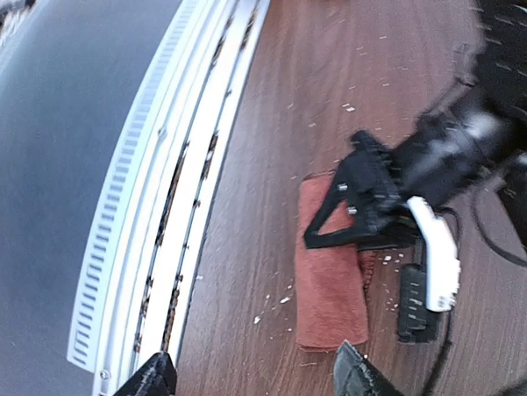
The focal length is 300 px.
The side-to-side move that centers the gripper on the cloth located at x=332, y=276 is 66 millimeters to the right.
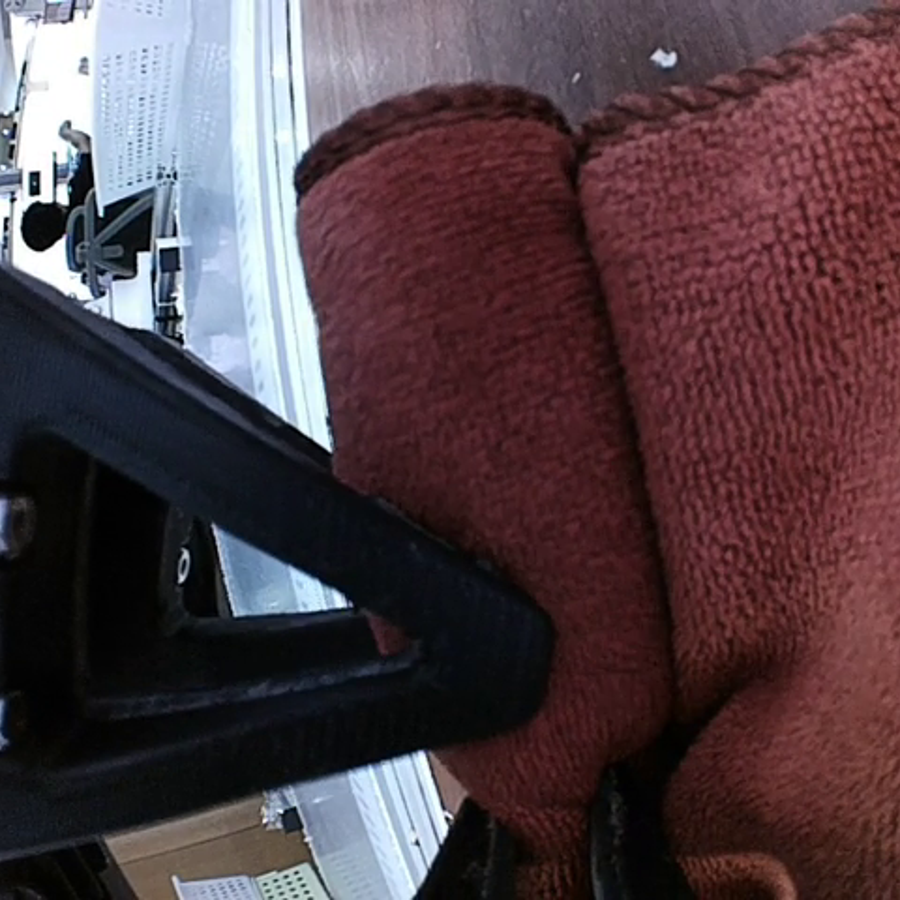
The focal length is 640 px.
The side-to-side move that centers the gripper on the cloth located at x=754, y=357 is 19 millimeters to the right.
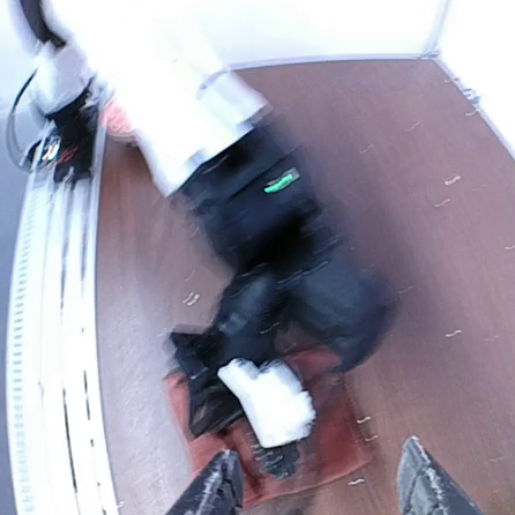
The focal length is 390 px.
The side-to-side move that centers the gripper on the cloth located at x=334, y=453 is 17 millimeters to the right.
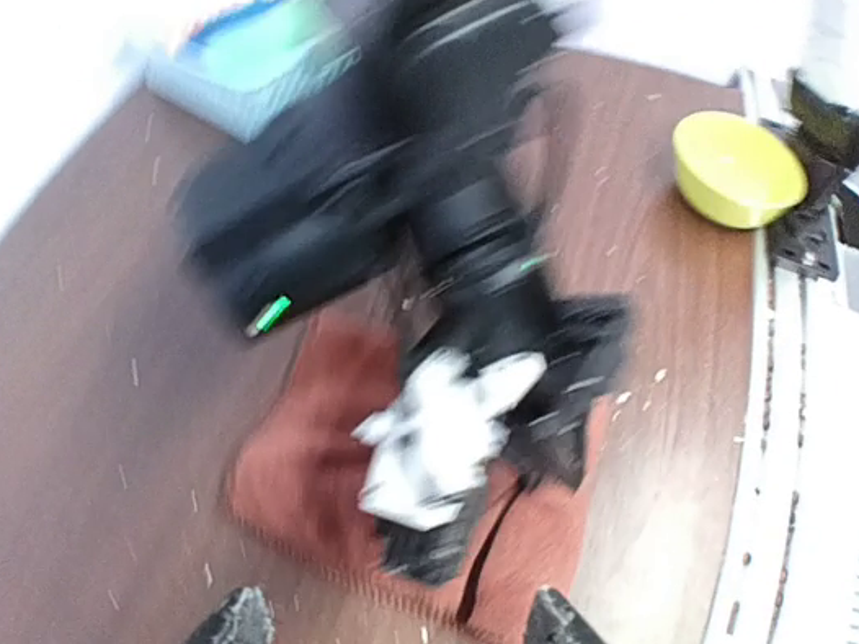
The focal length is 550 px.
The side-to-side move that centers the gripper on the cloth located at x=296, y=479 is 58 millimeters to the left.
